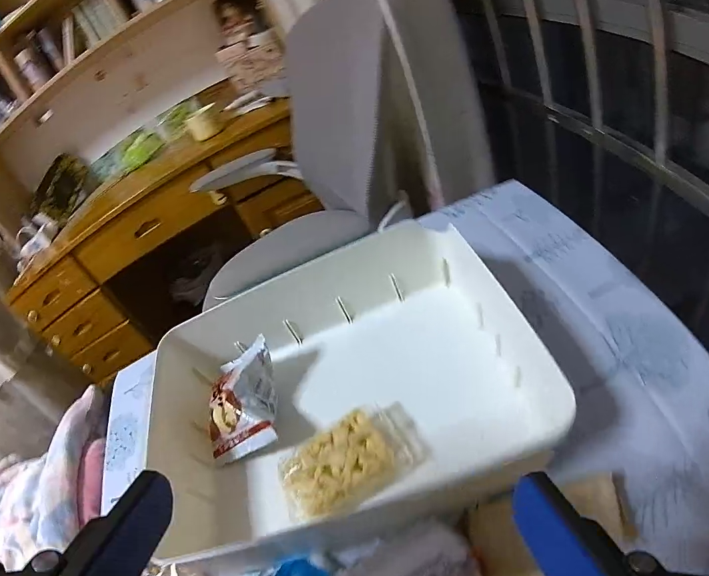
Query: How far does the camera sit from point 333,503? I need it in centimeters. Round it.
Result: 27cm
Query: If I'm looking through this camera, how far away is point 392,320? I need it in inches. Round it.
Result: 16in
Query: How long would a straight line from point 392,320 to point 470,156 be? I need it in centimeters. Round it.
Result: 35cm
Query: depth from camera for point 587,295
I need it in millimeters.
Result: 360mm
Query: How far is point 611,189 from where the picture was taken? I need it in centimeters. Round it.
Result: 50cm
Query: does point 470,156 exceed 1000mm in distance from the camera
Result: No
